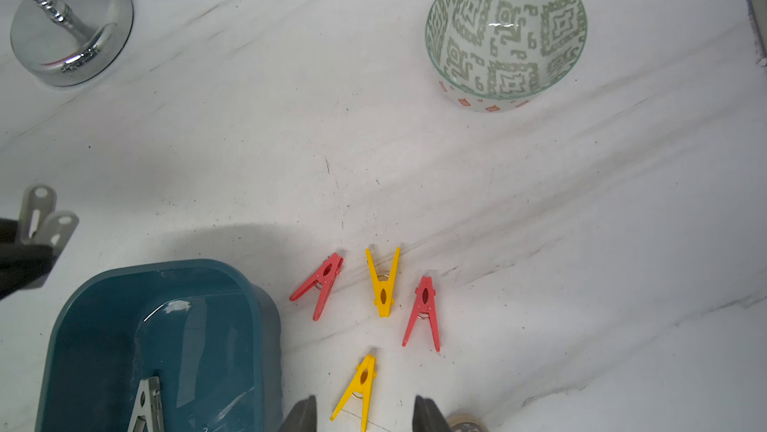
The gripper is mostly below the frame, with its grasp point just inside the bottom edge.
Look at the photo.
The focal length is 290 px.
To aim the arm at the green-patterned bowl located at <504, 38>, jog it 4.9 inches to the right and 5.1 inches up.
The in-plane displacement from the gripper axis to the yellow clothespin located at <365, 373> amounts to 0.1 inches to the left and 4.0 inches down.
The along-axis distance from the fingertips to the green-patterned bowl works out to 10.3 inches.
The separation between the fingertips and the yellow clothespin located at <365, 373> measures 5.9 inches.
